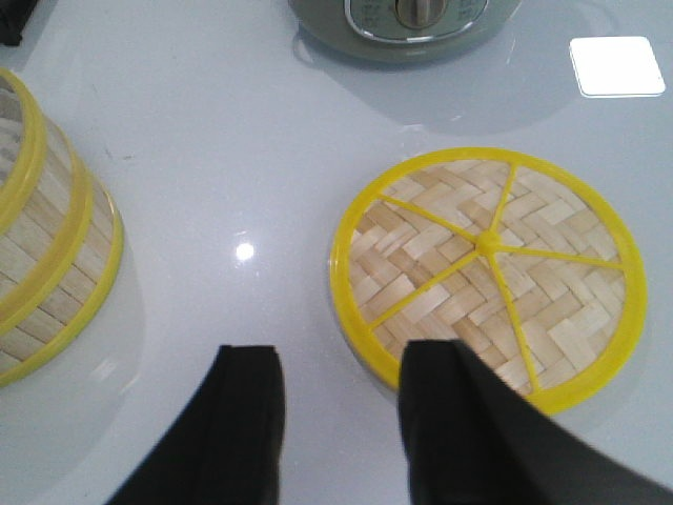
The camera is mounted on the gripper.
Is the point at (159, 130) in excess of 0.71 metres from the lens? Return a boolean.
False
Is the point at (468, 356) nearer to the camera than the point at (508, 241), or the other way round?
That's the point at (468, 356).
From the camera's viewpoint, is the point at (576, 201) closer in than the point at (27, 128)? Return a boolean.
False
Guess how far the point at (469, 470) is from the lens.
It's 0.08 metres away.
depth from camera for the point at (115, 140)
Its depth is about 0.49 metres.
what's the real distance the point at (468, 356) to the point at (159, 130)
Close to 0.45 metres.
